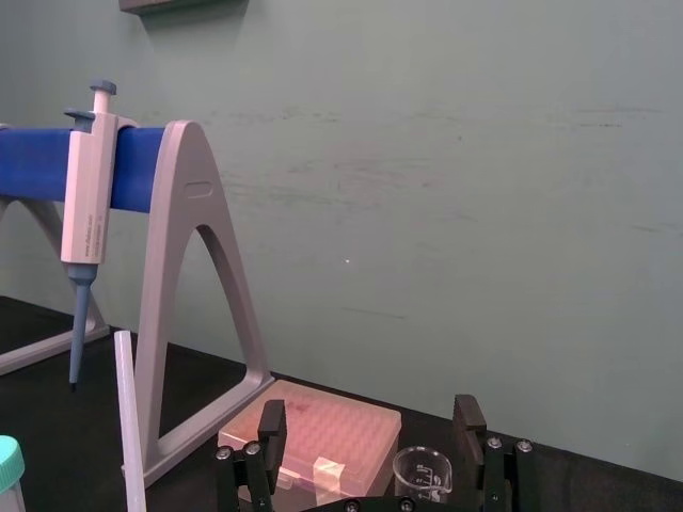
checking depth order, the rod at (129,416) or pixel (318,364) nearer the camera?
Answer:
The rod at (129,416).
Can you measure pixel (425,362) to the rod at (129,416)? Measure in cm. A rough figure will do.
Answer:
58 centimeters.
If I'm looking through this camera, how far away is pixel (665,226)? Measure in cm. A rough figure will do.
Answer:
52 centimeters.
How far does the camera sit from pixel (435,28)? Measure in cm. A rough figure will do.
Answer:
57 centimeters.
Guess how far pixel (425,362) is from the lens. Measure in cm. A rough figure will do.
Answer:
71 centimeters.
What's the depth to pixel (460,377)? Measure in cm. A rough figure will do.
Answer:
68 centimeters.
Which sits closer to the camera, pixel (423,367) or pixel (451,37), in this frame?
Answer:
Pixel (451,37).
